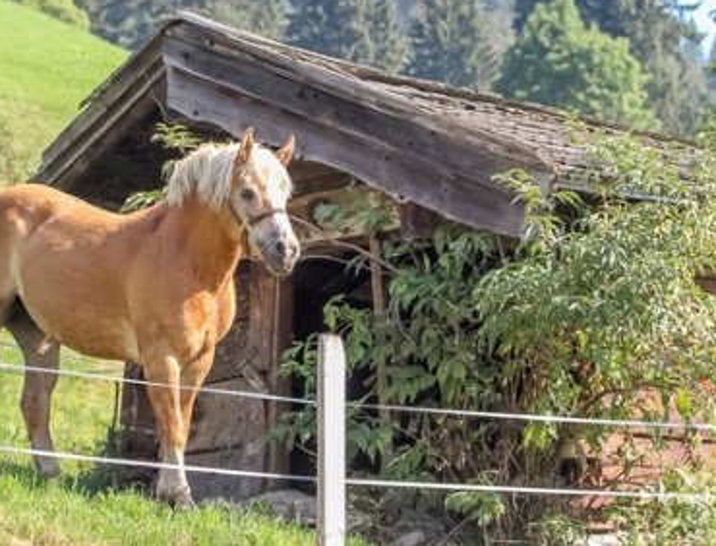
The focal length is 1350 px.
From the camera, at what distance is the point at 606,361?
7599mm

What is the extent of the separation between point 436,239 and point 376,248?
21.3 inches

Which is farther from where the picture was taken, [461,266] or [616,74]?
[616,74]

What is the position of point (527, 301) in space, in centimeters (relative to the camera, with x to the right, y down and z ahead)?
(94, 16, 754)

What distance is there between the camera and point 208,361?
7893 mm

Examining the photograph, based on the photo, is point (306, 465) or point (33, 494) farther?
point (306, 465)

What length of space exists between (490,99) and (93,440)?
19.6 feet

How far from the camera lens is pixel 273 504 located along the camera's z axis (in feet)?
28.6

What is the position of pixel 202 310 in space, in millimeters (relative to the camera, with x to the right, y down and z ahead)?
(-890, 215, 7737)

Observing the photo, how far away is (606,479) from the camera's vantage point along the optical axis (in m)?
8.54

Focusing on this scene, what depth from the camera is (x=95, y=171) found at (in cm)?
1151

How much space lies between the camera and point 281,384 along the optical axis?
9859 millimetres

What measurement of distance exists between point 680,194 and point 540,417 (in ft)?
5.48

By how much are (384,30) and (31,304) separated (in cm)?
7084

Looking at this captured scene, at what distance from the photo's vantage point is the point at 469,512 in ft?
26.4

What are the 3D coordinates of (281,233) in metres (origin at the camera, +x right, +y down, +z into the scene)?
(-0.41, -0.21, 7.21)

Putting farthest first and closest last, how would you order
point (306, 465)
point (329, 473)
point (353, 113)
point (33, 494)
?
point (306, 465) → point (353, 113) → point (33, 494) → point (329, 473)

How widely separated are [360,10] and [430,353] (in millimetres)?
70441

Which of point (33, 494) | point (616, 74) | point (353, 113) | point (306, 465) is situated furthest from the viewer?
point (616, 74)

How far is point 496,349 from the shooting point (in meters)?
8.38

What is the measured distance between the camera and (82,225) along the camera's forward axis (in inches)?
328

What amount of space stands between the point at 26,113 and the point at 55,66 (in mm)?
9555

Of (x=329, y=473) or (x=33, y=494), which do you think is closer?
(x=329, y=473)
